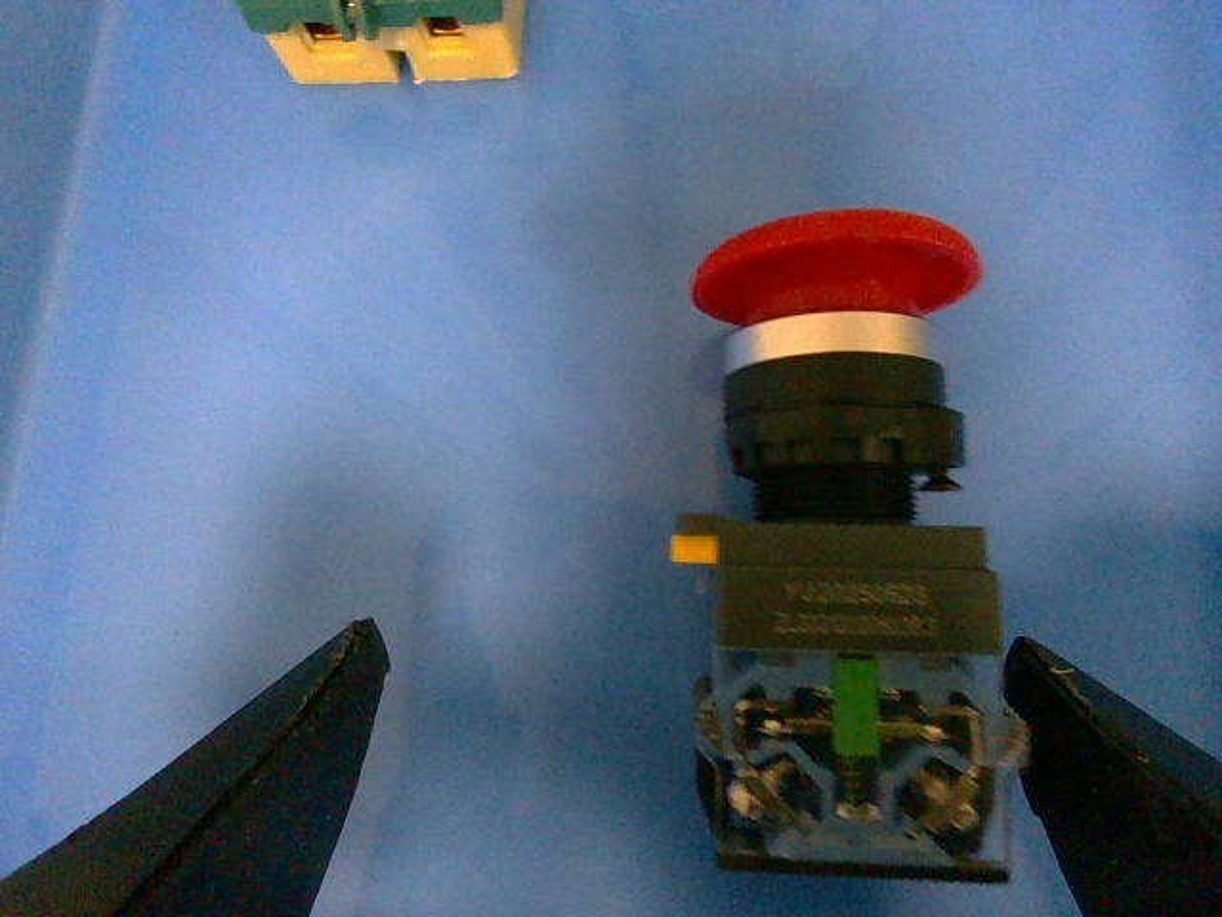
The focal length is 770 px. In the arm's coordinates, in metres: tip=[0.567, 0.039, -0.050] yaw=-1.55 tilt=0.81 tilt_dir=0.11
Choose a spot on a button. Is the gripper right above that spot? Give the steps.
Button: at (850, 575)
Where the gripper would land: (676, 639)
Offset right in the image ~ 0.020 m
Offset up in the image ~ 0.006 m
Image right, in the arm's axes = (cos(yaw), sin(yaw)) = (cos(-1.55), sin(-1.55)) = (0.021, -1.000)
Image up, in the arm's axes = (-sin(yaw), cos(yaw)) = (1.000, 0.021)
Move = offset right * image right + offset up * image up = 0.020 * (0.021, -1.000) + 0.006 * (1.000, 0.021) = (0.006, -0.020) m
Target = tip + move = (0.567, 0.039) + (0.006, -0.020) = (0.573, 0.019) m
Distance to move = sqrt(0.006**2 + (-0.020)**2) = 0.021 m
Lined up (within 0.02 m)? 0.021 >= 0.02, so no
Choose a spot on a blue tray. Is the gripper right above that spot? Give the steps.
Blue tray: at (346, 383)
Where the gripper would land: (676, 639)
Offset right in the image ~ -0.057 m
Offset up in the image ~ 0.043 m
Image right, in the arm's axes = (cos(yaw), sin(yaw)) = (cos(-1.55), sin(-1.55)) = (0.021, -1.000)
Image up, in the arm's axes = (-sin(yaw), cos(yaw)) = (1.000, 0.021)
Move = offset right * image right + offset up * image up = -0.057 * (0.021, -1.000) + 0.043 * (1.000, 0.021) = (0.042, 0.058) m
Target = tip + move = (0.567, 0.039) + (0.042, 0.058) = (0.609, 0.097) m
Distance to move = sqrt(0.042**2 + 0.058**2) = 0.072 m
Lined up (within 0.02 m)? 0.072 >= 0.02, so no
